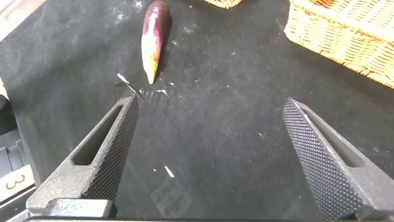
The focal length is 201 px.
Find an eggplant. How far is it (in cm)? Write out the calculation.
Position in the image: (152, 37)
Edges: (141, 39), (164, 43)
Span in pixels = √((164 - 141)² + (43 - 39)²) = 23 px
Real span ≈ 4.3 cm
Depth = focal length × real span / span in pixels = 201 × 4.3 / 23 = 37.6 cm
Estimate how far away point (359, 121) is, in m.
0.234
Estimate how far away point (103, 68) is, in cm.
41.3
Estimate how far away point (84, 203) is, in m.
0.074
